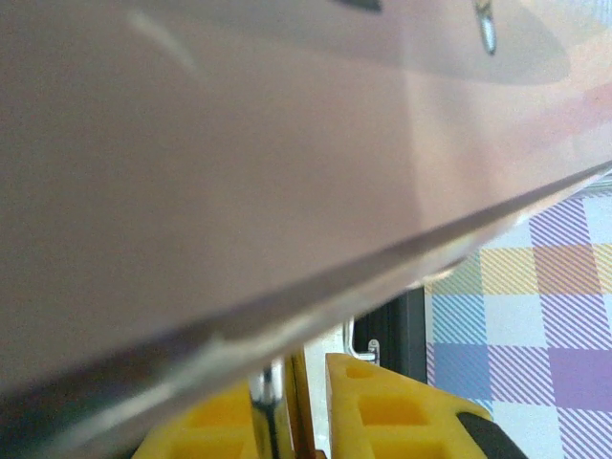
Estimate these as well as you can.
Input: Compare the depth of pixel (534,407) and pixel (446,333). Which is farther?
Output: It would be pixel (446,333).
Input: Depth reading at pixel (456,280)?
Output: 699mm.
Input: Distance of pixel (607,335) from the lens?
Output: Somewhere near 578mm.
